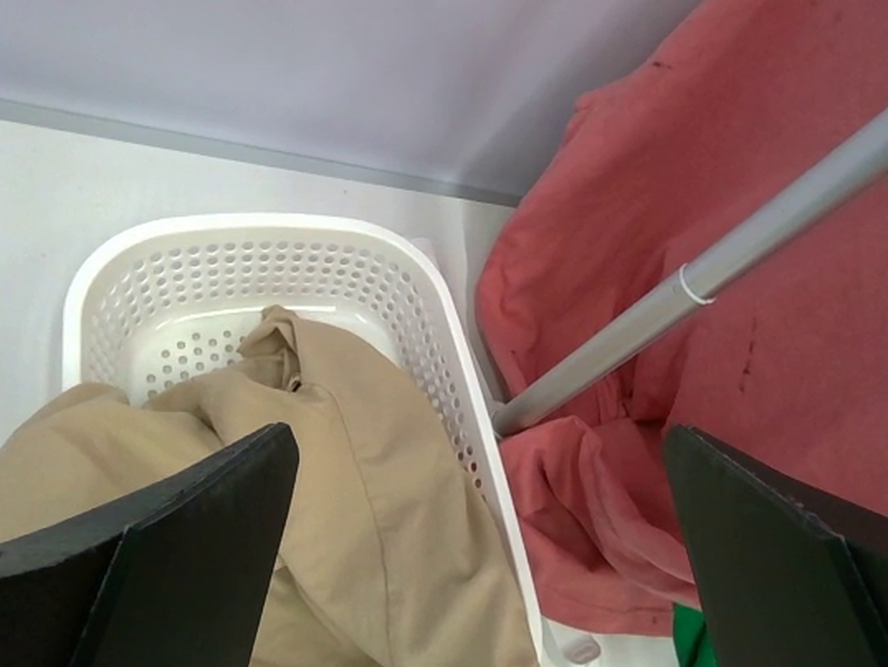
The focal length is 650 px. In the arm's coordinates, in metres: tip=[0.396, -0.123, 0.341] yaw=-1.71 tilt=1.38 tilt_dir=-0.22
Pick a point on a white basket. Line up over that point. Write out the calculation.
White basket: pixel (162, 305)
Going straight down, the gripper lands at: (298, 608)
Error right in the picture ≈ -0.121 m
Error up in the picture ≈ 0.190 m
Picture right, in the arm's axes = (cos(yaw), sin(yaw)) = (cos(-1.71), sin(-1.71)) = (-0.139, -0.990)
Picture up, in the arm's axes = (-sin(yaw), cos(yaw)) = (0.990, -0.139)
Move = error right * picture right + error up * picture up = -0.121 * (-0.139, -0.990) + 0.190 * (0.990, -0.139) = (0.205, 0.093) m
New position = tip + move = (0.396, -0.123) + (0.205, 0.093) = (0.601, -0.030) m
Distance to move = sqrt(0.205^2 + 0.093^2) = 0.225 m
Lined up before the move (within 0.02 m)? 0.225 >= 0.02, so no
